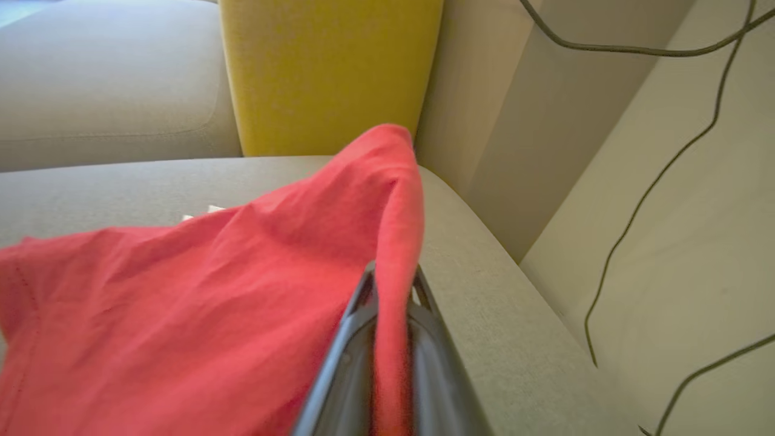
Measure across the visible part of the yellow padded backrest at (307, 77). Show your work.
Actual size ≈ 28.8 cm
Edge pixels: (229, 77), (427, 77)
Size in the image = 427 − 229 = 198 px
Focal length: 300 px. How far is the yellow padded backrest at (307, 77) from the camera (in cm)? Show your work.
Depth = focal length × actual size / size in the image = 300 × 28.8 / 198 = 43.6 cm
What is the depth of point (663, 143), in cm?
34.2
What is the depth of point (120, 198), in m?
0.291
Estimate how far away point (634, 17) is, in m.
0.306
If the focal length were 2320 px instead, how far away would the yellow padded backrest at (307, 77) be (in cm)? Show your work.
Depth = focal length × actual size / size in the image = 2320 × 28.8 / 198 = 337.5 cm
